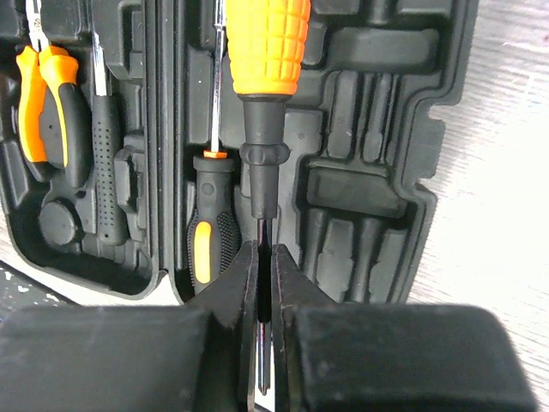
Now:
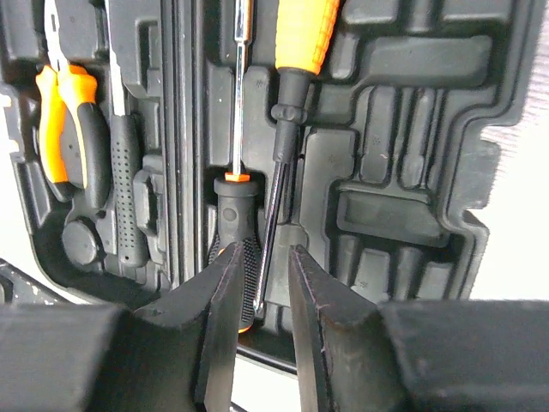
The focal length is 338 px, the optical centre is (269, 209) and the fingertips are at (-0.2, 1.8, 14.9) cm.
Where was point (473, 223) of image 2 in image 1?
[424, 191]
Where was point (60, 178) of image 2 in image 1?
[39, 157]
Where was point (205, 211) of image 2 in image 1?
[184, 187]
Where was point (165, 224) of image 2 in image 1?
[145, 201]
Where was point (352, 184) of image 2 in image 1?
[321, 161]
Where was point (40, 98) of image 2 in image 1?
[20, 78]
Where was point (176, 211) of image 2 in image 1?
[156, 187]
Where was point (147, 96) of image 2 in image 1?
[130, 78]
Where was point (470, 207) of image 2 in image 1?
[421, 176]
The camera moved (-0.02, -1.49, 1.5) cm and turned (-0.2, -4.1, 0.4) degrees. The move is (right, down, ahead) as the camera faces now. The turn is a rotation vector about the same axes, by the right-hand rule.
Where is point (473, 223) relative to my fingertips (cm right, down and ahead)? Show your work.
Same point in image 1: (424, 191)
Lens distortion: small
Corrected for the turn = (424, 191) rotated by (0.2, 4.1, -0.4) degrees = (454, 188)
Parallax in y = 188 − 223 = -35 px
Pixels from centre = 188 − 209 = -21 px
Depth = (focal length × move down − pixels from centre × move ahead) / parallax = (338 × (-1.49) − (-21) × 1.5) / (-35) = (-503.62 − (-31.5)) / (-35) = -472.12 / (-35) = 13.5 cm
Right of the camera = (x − centre x) × depth / focal length = (473 − 269) × 13.5 / 338 = 8.1 cm
Down from the camera = (y − centre y) × depth / focal length = (223 − 209) × 13.5 / 338 = 0.6 cm
From the fingertips = (right, down, depth) − fingertips = (8.1, 0.6, 13.5) − (-0.2, 1.8, 14.9) = (8.3, -1.2, -1.4) cm
Between the fingers? no
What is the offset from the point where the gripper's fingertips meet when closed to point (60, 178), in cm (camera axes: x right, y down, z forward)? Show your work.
Same point in image 1: (39, 157)
Lens distortion: small
Corrected for the turn = (39, 157) rotated by (0.2, 4.1, -0.4) degrees = (72, 160)
Parallax in y = 160 − 178 = -18 px
Pixels from centre = 160 − 209 = -49 px
Depth = (focal length × move down − pixels from centre × move ahead) / parallax = (338 × (-1.49) − (-49) × 1.5) / (-18) = (-503.62 − (-73.5)) / (-18) = -430.12 / (-18) = 23.9 cm
Right of the camera ≈ -15.0 cm
Down from the camera ≈ -2.3 cm
From the fingertips = (right, down, depth) − fingertips = (-15.0, -2.3, 23.9) − (-0.2, 1.8, 14.9) = (-14.8, -4.1, 9.0) cm
Between the fingers? no
